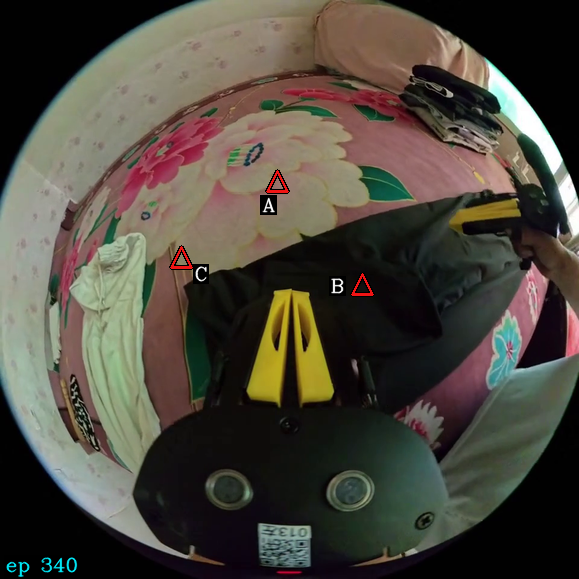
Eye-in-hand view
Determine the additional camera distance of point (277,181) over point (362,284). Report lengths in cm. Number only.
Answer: 7.7
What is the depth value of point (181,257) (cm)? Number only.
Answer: 26.4
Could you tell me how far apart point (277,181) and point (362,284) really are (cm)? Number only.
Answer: 24.3
